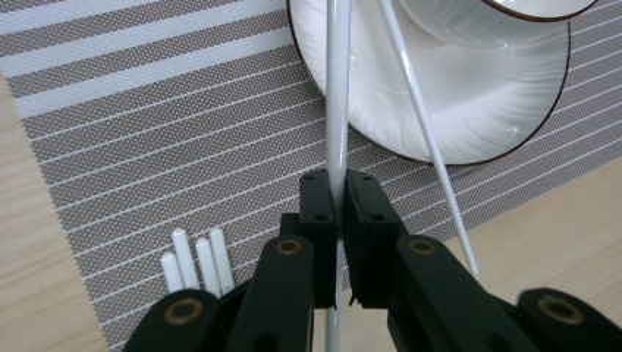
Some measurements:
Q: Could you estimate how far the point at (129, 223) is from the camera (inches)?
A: It's 6.7 in away.
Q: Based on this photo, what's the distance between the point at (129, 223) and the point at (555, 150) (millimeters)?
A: Approximately 287 mm.
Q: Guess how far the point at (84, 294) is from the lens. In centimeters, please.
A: Estimated at 16.3 cm.
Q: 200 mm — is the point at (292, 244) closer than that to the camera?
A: yep
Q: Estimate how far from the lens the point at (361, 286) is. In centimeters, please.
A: I'd say 7.9 cm.
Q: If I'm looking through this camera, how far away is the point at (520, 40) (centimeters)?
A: The camera is 15.9 cm from the point at (520, 40).
